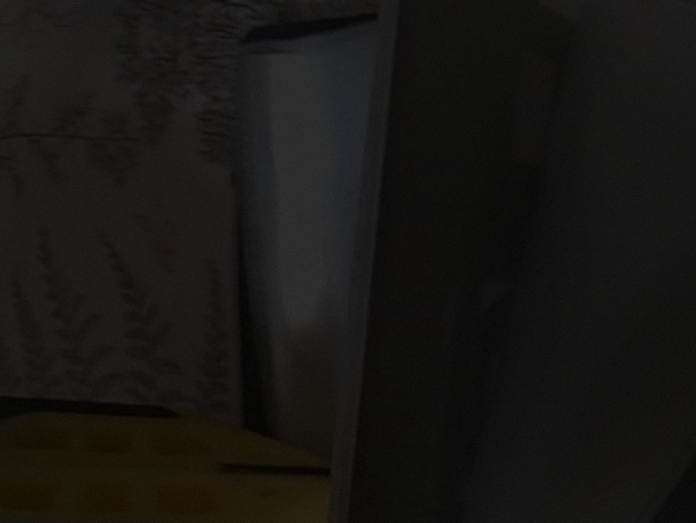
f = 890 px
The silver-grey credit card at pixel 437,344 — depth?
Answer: 3.6 inches
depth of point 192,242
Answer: 7.7 inches
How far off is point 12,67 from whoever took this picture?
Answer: 9.8 inches
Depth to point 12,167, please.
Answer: 9.9 inches
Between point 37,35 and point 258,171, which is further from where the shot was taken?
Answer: point 37,35
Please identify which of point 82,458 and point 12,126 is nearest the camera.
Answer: point 82,458
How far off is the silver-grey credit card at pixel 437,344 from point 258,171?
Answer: 3.7 inches
